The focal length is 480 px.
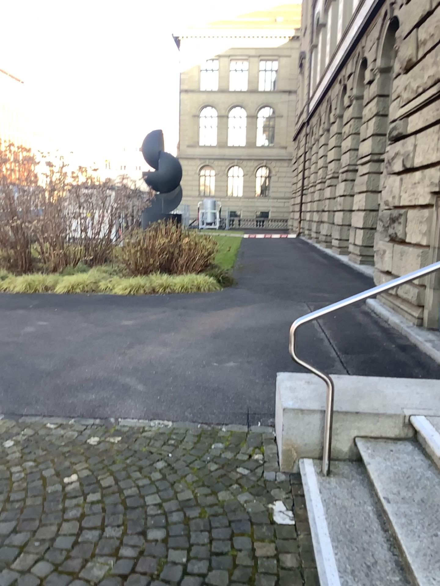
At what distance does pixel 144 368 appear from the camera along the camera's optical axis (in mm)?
4973

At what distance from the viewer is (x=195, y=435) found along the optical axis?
3.60 meters

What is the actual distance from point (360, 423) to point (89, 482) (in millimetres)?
1673

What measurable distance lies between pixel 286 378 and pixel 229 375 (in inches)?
60.8

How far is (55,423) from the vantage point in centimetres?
379

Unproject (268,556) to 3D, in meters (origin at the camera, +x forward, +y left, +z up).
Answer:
(2.31, -0.23, -1.29)

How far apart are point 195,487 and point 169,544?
0.52 metres

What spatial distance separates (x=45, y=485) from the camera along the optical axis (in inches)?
114

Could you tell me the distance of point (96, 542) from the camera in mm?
2381

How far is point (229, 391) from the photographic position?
4.47m

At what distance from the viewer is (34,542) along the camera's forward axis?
236 cm

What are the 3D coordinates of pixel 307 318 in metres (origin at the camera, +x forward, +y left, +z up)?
(2.62, -0.48, -0.17)

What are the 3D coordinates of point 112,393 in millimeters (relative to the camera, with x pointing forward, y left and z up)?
(4375, 964, -968)

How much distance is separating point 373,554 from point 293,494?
0.71m

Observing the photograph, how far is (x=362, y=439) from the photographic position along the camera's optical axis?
9.64 ft

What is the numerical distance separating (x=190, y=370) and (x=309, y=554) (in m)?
2.74

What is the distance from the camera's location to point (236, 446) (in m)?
3.42
